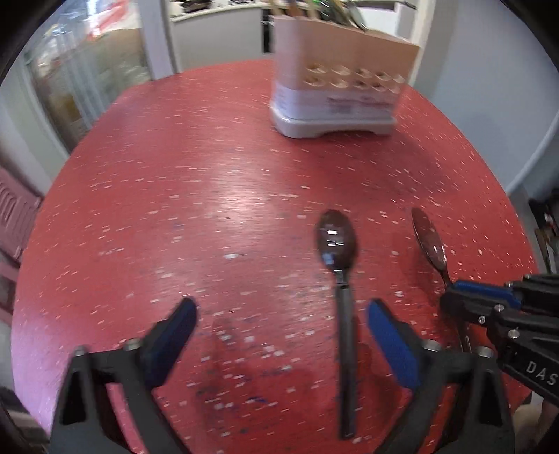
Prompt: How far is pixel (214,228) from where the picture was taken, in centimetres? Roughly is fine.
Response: 17 cm

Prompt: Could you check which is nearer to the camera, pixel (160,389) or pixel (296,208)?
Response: pixel (160,389)

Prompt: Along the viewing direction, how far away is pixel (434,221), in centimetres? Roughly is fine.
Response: 17 cm

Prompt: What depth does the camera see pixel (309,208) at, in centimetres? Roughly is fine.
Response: 18 cm

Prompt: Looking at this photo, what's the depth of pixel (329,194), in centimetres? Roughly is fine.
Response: 18 cm

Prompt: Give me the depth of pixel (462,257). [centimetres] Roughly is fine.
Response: 16 cm

